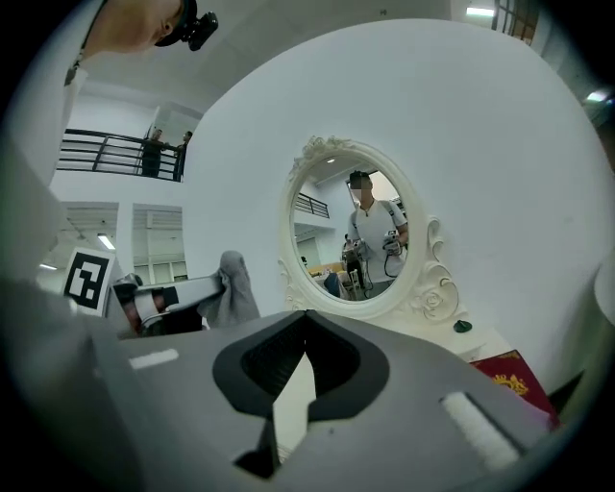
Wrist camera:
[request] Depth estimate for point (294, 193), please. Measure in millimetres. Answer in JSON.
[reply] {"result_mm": 616}
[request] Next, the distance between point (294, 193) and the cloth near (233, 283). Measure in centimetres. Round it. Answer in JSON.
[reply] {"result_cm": 52}
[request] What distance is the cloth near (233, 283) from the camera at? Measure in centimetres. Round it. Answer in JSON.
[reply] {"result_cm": 17}
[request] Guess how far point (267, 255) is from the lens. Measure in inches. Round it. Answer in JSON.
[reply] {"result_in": 27}
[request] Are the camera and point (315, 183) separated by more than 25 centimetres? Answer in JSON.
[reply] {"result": true}
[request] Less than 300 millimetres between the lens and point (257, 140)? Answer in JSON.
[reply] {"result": false}
